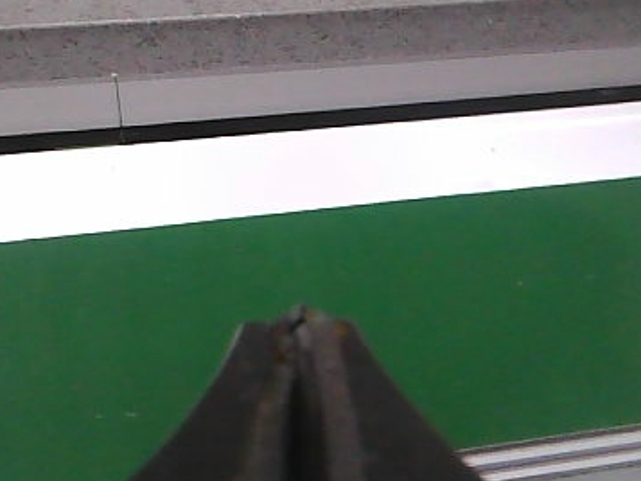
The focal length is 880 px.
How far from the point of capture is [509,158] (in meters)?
0.602

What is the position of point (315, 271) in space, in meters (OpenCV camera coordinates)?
(-0.003, 0.015, 0.415)

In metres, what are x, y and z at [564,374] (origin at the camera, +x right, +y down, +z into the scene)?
(0.101, 0.055, 0.375)

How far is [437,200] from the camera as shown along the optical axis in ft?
1.497

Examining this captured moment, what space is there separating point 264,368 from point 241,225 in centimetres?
34.1

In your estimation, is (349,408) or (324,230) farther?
(324,230)

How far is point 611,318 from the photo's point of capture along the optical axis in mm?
401

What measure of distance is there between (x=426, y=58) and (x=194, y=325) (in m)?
0.293

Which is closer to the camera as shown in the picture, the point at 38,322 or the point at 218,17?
the point at 38,322

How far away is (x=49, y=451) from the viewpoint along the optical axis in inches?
13.30

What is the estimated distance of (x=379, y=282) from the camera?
412 millimetres

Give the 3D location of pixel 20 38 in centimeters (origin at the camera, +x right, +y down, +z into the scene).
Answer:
(-18.3, -12.3, 52.6)

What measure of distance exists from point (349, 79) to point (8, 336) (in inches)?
12.36

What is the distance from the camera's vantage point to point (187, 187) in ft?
1.852

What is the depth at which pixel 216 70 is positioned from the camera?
0.572m

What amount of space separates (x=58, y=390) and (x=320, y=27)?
30.2 centimetres

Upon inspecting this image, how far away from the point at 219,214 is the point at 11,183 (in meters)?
0.138

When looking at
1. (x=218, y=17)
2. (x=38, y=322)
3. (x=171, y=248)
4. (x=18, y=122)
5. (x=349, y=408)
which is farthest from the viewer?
(x=18, y=122)

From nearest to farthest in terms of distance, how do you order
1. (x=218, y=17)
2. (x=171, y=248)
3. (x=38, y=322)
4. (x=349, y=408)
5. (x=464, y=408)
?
(x=349, y=408)
(x=464, y=408)
(x=38, y=322)
(x=171, y=248)
(x=218, y=17)

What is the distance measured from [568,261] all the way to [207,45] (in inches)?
10.46

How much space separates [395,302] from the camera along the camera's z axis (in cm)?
40.2

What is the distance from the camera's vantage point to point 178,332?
1.259 feet

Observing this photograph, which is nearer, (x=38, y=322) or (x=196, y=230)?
(x=38, y=322)
